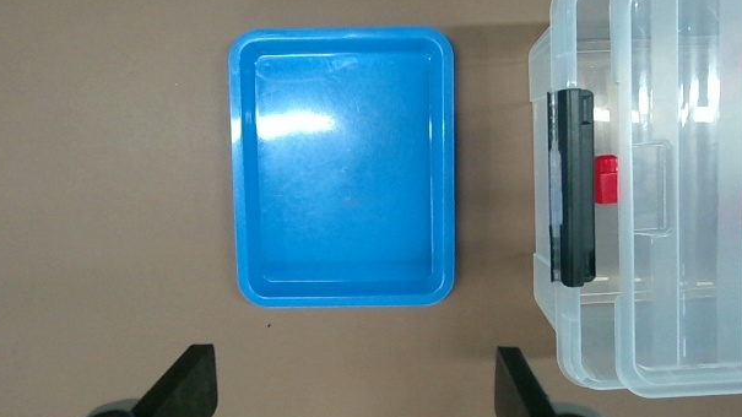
- i need the depth for the blue tray at pixel (345, 162)
Use a full sentence.
- From where the picture was taken, the blue tray at pixel (345, 162) is about 594 millimeters away.
- Sideways adjustment for the blue tray at pixel (345, 162)? Use a full sentence.
- The TCP must translate sideways to align with the blue tray at pixel (345, 162), by 40 millimeters left.
- Q: Based on the wrist camera image, which vertical direction must the end effector shift to point directly at the blue tray at pixel (345, 162)? Use a full sentence.
- In the camera picture, the jaws need to travel toward the blue tray at pixel (345, 162) by going up.
